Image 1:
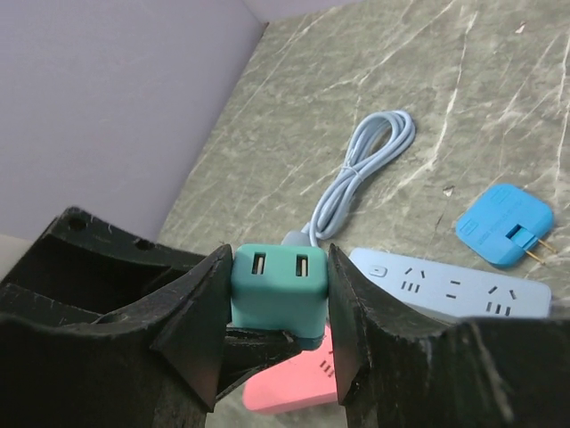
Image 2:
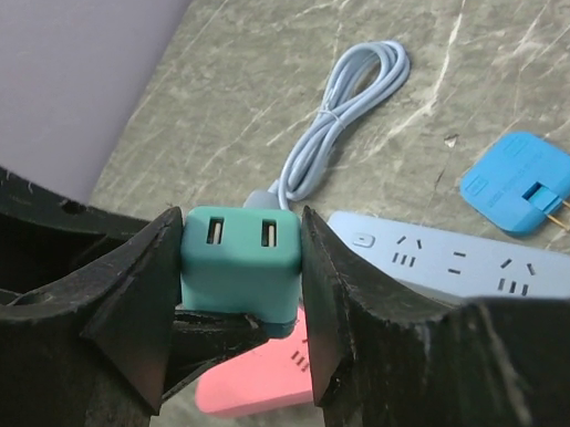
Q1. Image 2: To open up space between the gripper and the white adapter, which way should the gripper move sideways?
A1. left

